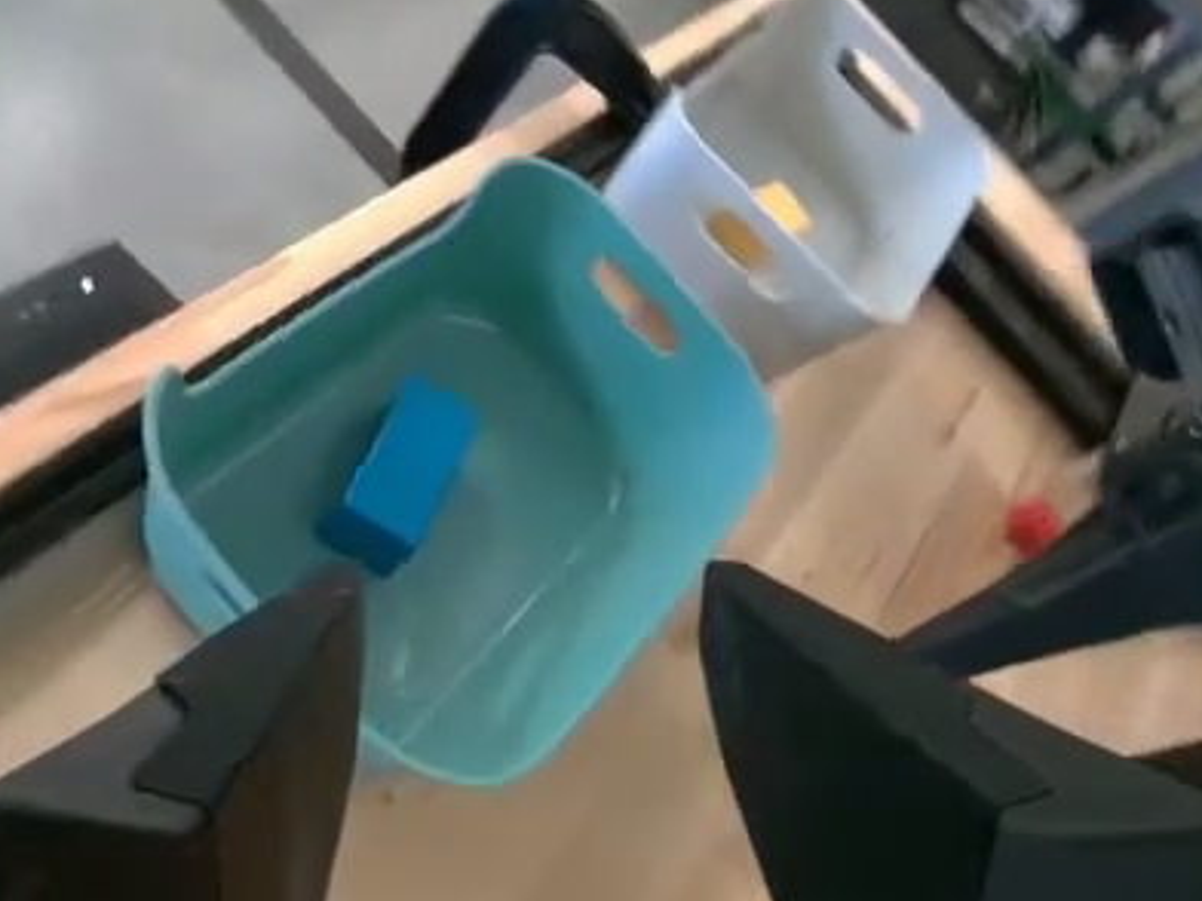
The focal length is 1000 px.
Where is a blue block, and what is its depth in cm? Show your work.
Pixel: (375, 525)
Endpoints: (366, 455), (442, 502)
Span in the image = √((442 - 366)² + (502 - 455)²) = 89 px
Real span ≈ 3.0 cm
Depth = focal length · real span / span in the image = 1000 · 3.0 / 89 = 33.7 cm
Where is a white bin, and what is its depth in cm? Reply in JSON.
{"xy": [817, 117], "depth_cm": 55.1}
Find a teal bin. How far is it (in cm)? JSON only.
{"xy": [620, 458], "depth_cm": 40.5}
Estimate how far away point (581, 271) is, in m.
0.381
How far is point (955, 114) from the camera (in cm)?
51.7
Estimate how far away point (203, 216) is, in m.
1.404
